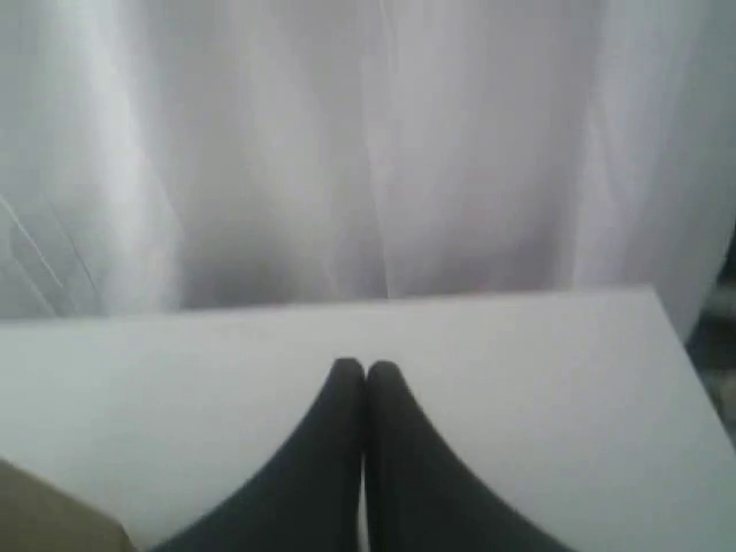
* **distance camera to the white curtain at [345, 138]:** 24.4 in
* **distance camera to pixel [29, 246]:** 28.7 in
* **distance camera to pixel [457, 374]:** 23.1 in
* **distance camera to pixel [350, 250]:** 28.1 in
